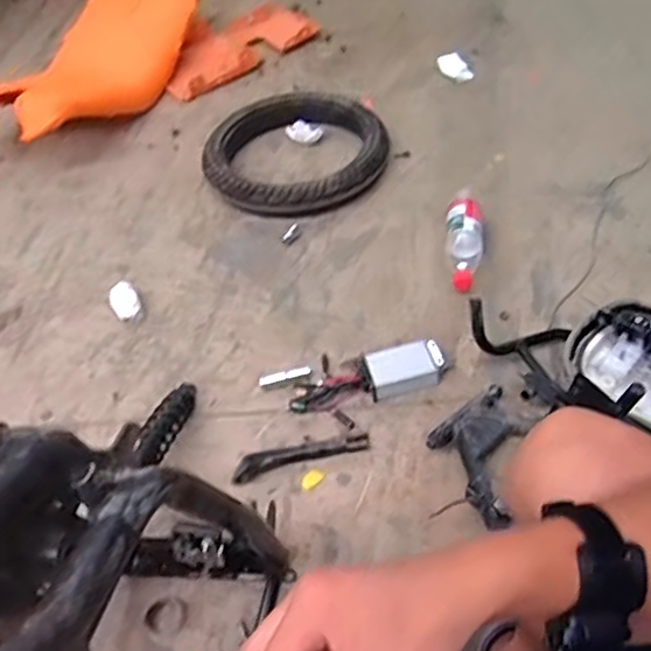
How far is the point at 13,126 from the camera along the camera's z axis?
1.486 meters

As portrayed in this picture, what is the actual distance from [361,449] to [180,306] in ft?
1.392

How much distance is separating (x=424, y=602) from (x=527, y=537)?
2.43 inches

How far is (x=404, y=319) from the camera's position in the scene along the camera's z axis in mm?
1136

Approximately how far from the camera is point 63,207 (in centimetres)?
140.7

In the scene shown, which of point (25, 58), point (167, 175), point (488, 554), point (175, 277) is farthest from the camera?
point (25, 58)

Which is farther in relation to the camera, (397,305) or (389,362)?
(397,305)

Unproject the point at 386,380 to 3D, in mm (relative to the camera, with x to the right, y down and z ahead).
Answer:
(93, 84, 1024)

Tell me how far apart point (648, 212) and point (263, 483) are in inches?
31.10

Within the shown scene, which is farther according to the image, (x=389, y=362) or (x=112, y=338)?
(x=112, y=338)

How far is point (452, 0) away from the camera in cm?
167.8

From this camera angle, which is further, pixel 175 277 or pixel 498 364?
pixel 175 277

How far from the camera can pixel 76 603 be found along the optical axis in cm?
40.8

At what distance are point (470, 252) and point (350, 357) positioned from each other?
0.277 metres

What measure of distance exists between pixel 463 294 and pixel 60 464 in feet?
2.461

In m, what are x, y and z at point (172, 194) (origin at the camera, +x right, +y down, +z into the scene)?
(-0.292, -0.252, 1.403)

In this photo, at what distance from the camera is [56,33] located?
180.6 cm

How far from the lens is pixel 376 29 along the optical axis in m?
1.593

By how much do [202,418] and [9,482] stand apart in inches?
22.19

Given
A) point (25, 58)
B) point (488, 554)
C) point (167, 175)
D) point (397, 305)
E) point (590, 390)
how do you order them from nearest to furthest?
point (488, 554) < point (590, 390) < point (397, 305) < point (167, 175) < point (25, 58)

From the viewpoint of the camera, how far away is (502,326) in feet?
3.594

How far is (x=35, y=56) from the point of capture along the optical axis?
1778mm

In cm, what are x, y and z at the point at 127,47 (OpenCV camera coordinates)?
(-39.7, -56.7, 151.0)
